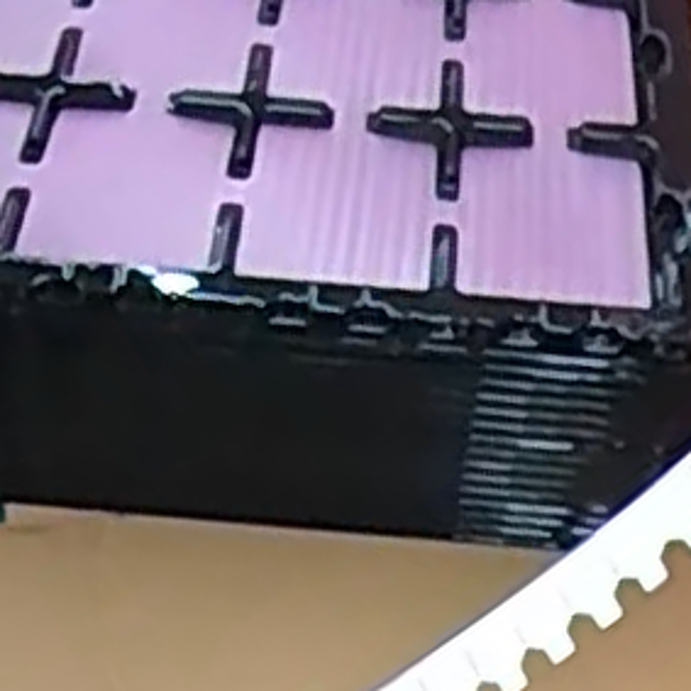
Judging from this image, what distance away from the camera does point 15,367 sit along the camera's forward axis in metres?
0.593

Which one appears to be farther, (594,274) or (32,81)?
(32,81)

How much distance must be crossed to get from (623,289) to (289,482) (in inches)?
6.18

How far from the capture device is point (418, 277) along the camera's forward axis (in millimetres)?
582

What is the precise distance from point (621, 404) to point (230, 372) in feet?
0.486

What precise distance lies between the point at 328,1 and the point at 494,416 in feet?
0.760

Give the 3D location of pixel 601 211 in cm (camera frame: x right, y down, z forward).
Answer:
(10.3, -5.4, 61.7)

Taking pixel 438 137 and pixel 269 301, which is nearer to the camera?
pixel 269 301

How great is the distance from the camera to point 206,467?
0.622 m

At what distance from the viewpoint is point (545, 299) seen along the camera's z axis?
1.876ft

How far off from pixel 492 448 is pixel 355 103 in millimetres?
162

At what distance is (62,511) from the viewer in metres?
0.639

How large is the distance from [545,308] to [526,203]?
0.220 feet

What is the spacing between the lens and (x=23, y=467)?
24.70 inches

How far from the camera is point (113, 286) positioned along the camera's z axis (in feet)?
1.856

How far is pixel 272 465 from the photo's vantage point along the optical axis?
61.9 cm

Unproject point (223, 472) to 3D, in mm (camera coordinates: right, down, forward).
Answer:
(-49, 51, 623)

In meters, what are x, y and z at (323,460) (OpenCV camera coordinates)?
(-0.009, 0.046, 0.614)

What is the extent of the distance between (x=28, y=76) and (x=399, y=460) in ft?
0.744

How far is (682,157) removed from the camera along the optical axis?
633 millimetres
